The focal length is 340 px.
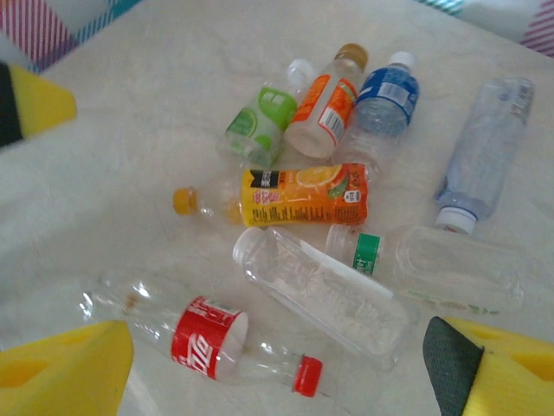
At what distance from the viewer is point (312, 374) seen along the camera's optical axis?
0.274 metres

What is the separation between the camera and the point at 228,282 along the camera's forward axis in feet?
1.194

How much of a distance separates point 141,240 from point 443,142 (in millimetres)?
371

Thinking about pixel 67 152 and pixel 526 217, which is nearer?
pixel 526 217

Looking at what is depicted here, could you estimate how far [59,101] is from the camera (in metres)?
0.181

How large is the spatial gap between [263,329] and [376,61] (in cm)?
37.2

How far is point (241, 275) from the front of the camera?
0.365m

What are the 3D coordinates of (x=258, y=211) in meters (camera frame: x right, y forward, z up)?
(-0.014, 0.337, -0.002)

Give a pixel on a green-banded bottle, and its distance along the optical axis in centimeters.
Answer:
(424, 264), 28.8 centimeters

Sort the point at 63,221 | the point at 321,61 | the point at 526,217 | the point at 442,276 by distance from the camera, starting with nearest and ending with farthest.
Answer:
the point at 442,276 < the point at 526,217 < the point at 63,221 < the point at 321,61

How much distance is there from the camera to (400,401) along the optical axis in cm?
29.2

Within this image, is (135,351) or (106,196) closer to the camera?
(135,351)

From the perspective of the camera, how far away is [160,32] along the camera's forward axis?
564 millimetres

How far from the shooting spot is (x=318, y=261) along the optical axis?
27.4cm

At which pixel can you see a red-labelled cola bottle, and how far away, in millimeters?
(203, 342), 282 millimeters

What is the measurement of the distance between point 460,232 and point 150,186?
35.6 centimetres

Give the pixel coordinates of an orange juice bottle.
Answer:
(294, 195)

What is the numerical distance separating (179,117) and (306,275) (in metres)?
0.318

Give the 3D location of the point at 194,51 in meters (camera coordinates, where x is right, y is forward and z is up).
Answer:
(-0.123, 0.530, 0.247)

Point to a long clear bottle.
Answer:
(489, 152)

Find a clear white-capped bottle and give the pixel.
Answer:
(320, 290)

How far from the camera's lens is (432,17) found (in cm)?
47.1
